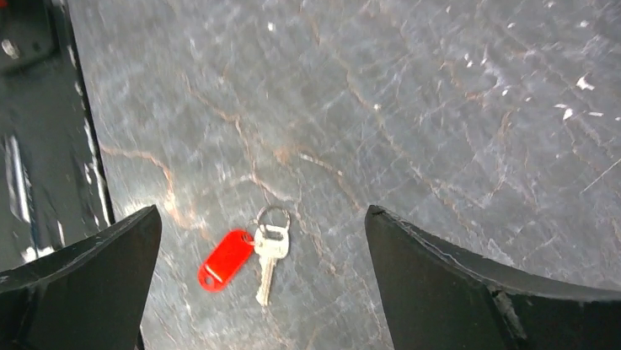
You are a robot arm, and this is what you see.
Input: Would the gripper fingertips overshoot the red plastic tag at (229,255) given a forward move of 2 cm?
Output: No.
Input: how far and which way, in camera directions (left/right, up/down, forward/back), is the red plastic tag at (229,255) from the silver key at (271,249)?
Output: 2.9 cm left, 0.5 cm down, 0.1 cm forward.
